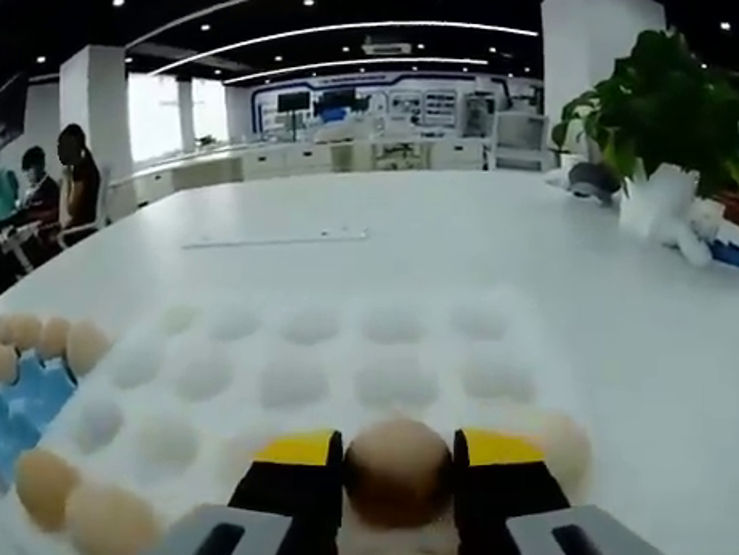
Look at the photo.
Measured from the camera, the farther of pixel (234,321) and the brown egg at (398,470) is pixel (234,321).
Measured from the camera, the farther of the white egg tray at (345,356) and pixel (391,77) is pixel (391,77).
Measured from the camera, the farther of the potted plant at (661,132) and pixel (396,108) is pixel (396,108).
